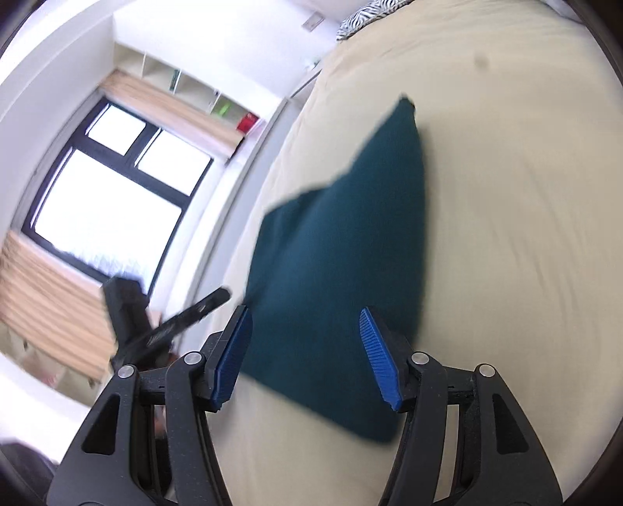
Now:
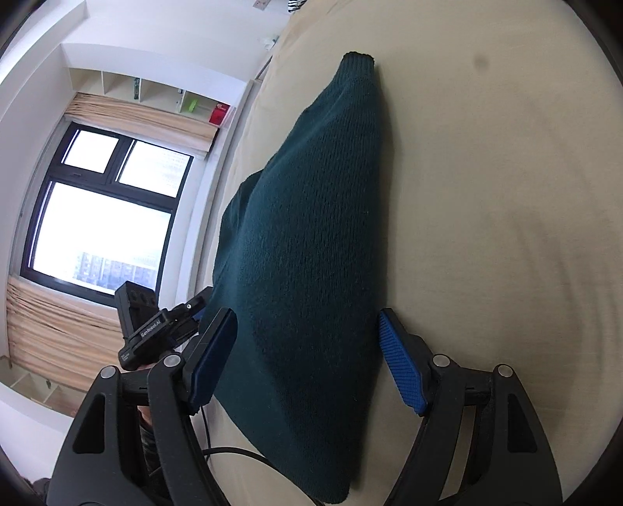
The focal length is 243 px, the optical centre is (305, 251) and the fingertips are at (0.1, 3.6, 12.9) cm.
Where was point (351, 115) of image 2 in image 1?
[402, 153]
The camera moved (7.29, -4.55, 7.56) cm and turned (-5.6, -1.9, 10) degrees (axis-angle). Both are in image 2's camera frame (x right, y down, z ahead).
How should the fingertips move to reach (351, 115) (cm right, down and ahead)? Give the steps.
In image 1: (402, 153)
Lens distortion: too large to triangulate
Depth by eye ≈ 13.8 cm
Right of the camera ≈ 3.0 cm
Down from the camera ≈ -8.9 cm
From the fingertips = (right, down, depth) - fingertips = (3.0, -8.9, 13.8) - (0.1, 3.6, 12.9) = (2.9, -12.5, 0.9) cm
Is that point where the fingertips would close? no
